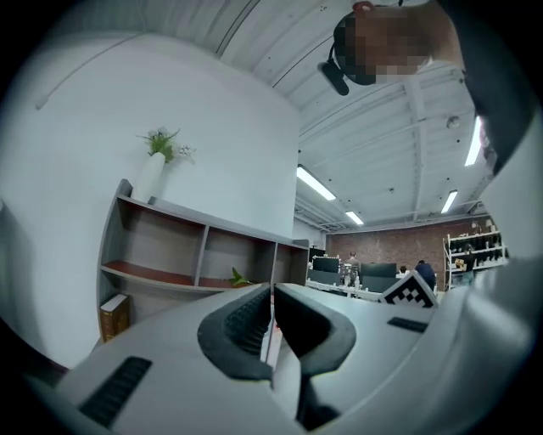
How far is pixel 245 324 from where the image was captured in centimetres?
7.2

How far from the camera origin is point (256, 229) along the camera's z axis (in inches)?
26.95

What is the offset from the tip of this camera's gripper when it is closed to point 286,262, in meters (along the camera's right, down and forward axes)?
(0.094, 0.217, 0.675)

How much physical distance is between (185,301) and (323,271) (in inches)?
104.67

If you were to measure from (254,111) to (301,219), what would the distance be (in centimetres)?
430.7

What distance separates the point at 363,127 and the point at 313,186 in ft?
3.999

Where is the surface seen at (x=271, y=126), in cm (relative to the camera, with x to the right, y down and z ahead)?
(0.7, -76.1, 90.4)

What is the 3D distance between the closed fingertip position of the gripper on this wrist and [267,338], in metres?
0.432

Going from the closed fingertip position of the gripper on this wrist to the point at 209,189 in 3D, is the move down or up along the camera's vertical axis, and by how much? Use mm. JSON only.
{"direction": "up", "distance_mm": 199}

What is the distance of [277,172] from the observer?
0.869 m

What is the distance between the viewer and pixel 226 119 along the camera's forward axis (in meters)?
0.660

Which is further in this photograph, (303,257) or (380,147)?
(380,147)

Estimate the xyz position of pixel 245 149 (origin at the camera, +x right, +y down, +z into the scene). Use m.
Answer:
(-0.151, -0.435, 0.722)

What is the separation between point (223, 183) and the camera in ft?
2.009

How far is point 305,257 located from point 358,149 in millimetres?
2070

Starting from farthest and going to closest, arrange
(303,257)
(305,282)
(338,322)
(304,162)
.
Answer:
(304,162)
(303,257)
(305,282)
(338,322)

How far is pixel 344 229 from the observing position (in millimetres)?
4959

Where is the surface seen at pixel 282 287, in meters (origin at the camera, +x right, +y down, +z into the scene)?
(0.010, 0.056, 0.098)

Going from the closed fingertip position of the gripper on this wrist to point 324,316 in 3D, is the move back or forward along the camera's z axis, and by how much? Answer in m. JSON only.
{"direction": "back", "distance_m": 0.053}

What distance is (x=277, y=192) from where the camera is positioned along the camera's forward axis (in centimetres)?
84.1

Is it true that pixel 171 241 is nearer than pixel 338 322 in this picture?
No

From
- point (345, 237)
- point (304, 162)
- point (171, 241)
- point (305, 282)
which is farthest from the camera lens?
point (345, 237)

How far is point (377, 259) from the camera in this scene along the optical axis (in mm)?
3690

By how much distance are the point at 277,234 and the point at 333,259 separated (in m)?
2.181

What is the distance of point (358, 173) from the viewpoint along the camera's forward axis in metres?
2.191

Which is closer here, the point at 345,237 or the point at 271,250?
the point at 271,250

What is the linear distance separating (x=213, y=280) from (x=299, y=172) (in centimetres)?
183.4
